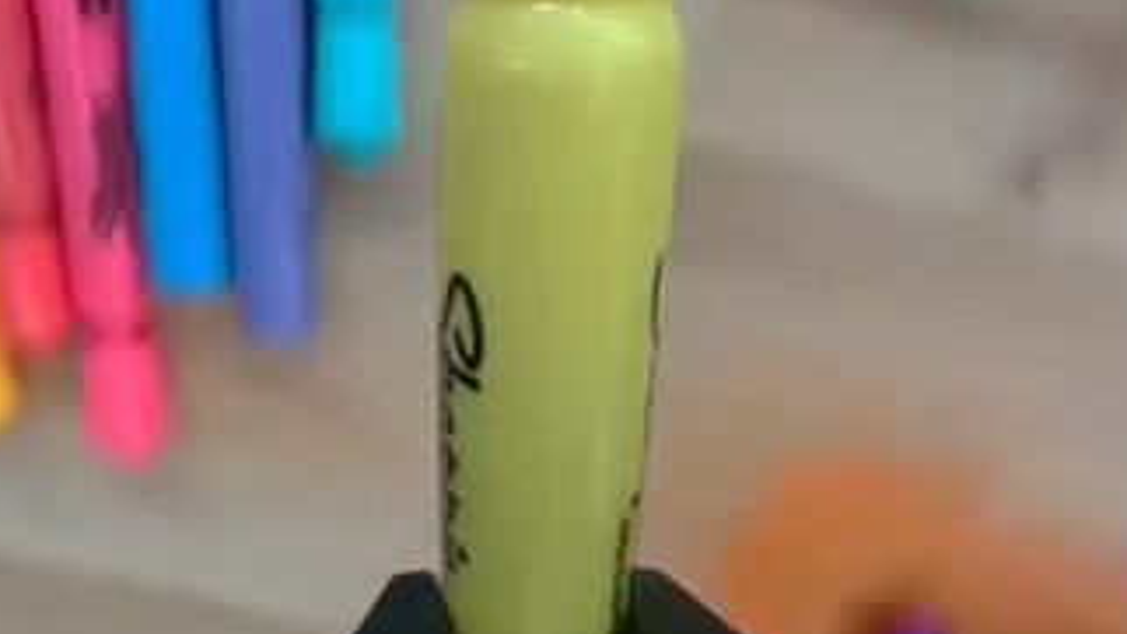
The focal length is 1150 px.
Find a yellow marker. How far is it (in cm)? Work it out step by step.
Position in the image: (533, 345)
Edge pixels: (438, 406), (648, 410)
Size in pixels = sqrt((648 - 438)**2 + (410 - 406)**2) = 210 px
Physical size ~ 1.6 cm
Depth = focal length * physical size / size in pixels = 1150 * 1.6 / 210 = 8.8 cm
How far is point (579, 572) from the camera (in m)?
0.091
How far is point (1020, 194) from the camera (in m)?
0.230
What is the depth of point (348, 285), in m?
0.247
